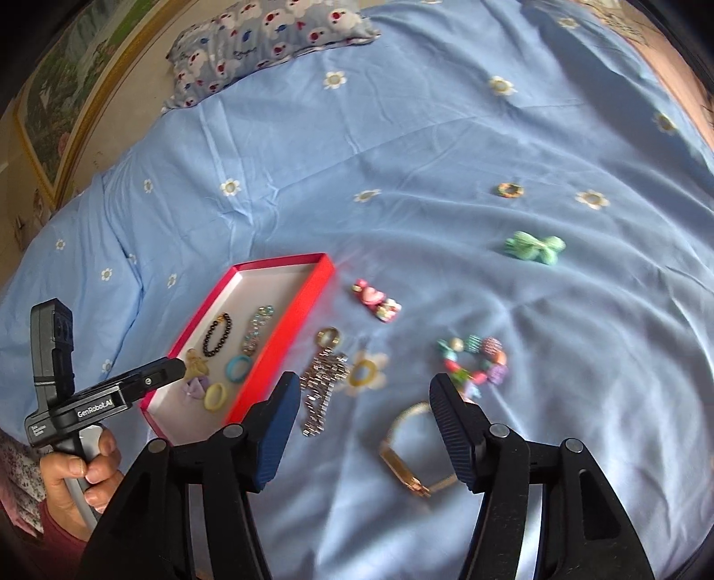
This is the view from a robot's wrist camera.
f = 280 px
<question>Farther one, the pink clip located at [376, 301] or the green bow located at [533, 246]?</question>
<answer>Probably the pink clip.</answer>
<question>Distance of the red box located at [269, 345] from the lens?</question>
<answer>It's 253mm away.</answer>
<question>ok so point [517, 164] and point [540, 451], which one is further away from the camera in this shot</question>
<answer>Point [517, 164], it's more distant.</answer>
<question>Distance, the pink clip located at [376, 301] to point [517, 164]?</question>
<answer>Roughly 303mm in a straight line.</answer>
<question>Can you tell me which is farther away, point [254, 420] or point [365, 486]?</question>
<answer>Probably point [365, 486].</answer>
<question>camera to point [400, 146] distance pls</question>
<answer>It's about 423mm away.</answer>
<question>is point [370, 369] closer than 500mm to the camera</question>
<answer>Yes</answer>
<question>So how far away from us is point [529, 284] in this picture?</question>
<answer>I'd estimate 194mm.</answer>
